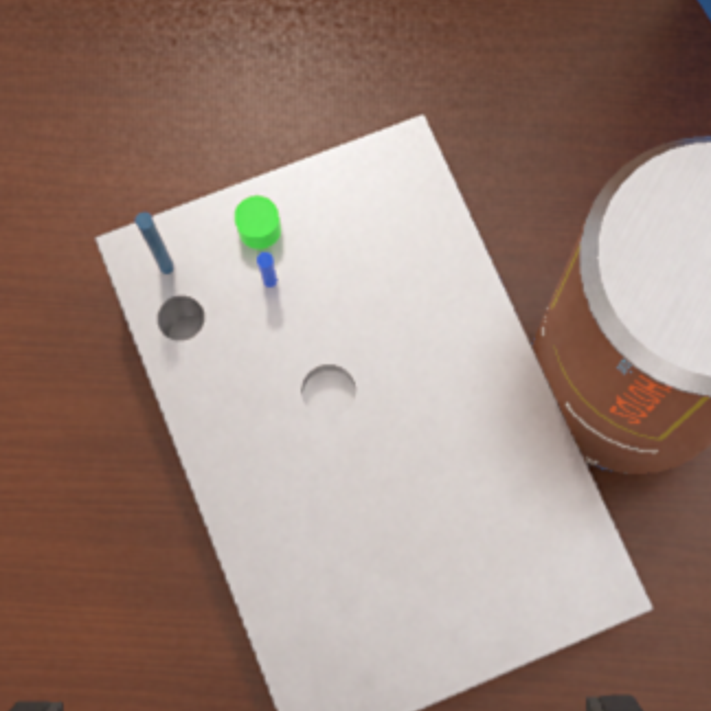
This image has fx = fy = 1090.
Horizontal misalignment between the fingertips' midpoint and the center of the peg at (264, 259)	15cm
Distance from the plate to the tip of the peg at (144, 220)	4cm
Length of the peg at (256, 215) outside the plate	1cm
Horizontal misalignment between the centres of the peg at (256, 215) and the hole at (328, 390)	6cm
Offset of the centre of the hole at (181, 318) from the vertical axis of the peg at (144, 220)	2cm
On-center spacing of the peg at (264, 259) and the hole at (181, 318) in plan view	3cm
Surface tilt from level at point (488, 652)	0°
